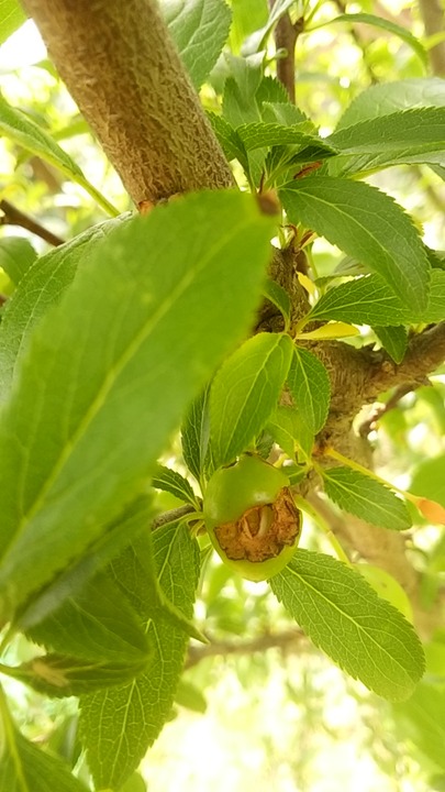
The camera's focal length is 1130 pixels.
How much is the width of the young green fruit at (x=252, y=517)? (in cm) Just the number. 2
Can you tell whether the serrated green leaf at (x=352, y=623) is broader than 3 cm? No
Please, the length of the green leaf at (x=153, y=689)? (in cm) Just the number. 5
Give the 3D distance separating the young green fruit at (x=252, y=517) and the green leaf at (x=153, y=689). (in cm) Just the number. 4
